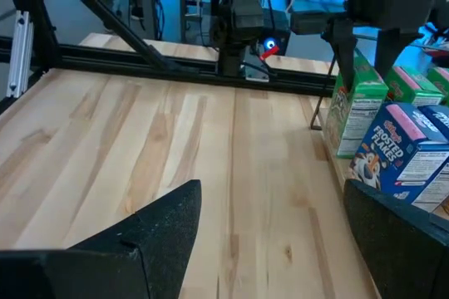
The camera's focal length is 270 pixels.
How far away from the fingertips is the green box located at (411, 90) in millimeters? 302
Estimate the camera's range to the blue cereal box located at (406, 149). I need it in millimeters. 257
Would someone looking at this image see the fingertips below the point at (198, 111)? yes
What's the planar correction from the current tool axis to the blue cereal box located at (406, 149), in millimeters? 134 to the right and 36 down
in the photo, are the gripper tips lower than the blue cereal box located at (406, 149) yes
